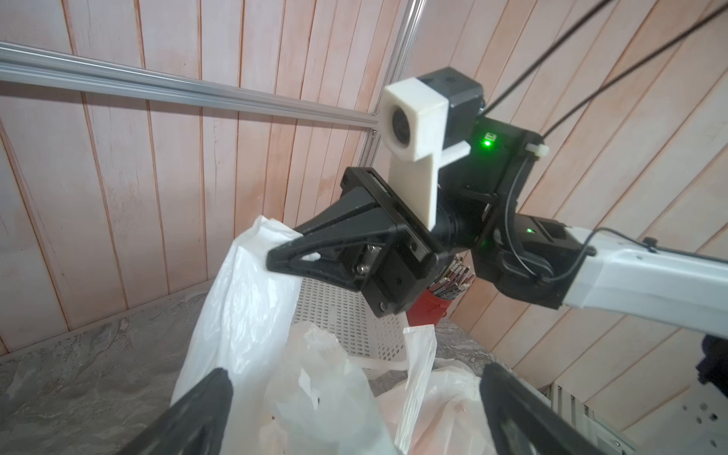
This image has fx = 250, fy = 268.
[INFO] the printed plastic bag at pixel (246, 316) side relative to gripper (left/right): left
